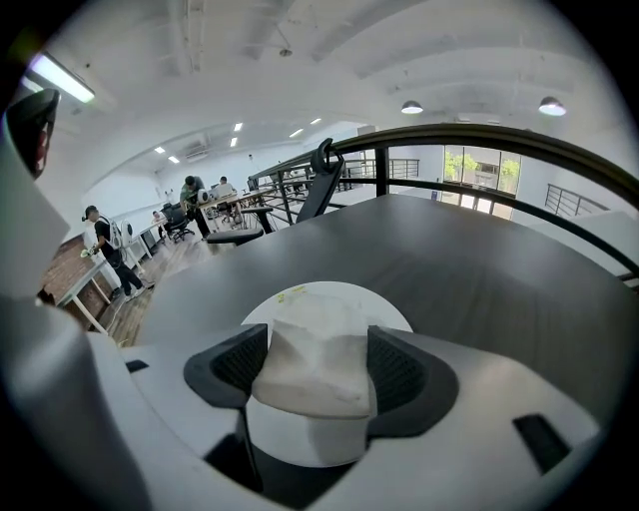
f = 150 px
What depth does the camera see point <226, 285> at? Give it in centimetres. Answer: about 21.0 cm
How far away does point <214, 310> sit from the point where this was shot? Give it in centimetres. Answer: about 16.8 cm
From this vantage point, how far off is point <182, 263>? Give it in centimetres. Answer: about 218.8 cm
Please estimate how far point <379, 285> lies from point <182, 263>. Give it in centimetres. Answer: about 323.1 cm
Looking at this photo, what's the depth of point <416, 297>? Give it in centimetres. Answer: about 14.2 cm
Camera distance of point <419, 251>? Give it in centimetres. Answer: about 20.9 cm
